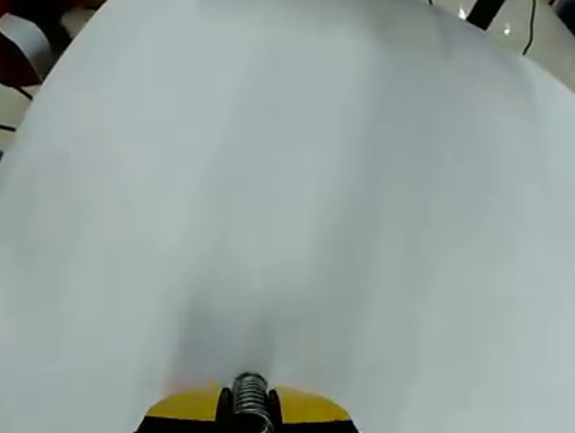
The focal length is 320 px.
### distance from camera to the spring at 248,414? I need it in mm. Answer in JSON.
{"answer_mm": 88}

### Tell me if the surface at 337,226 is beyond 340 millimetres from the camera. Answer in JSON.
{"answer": false}

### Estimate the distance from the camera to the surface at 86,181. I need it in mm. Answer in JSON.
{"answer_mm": 167}

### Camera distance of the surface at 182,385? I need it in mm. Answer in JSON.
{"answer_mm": 136}

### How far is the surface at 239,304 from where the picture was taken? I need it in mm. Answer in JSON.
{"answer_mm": 153}

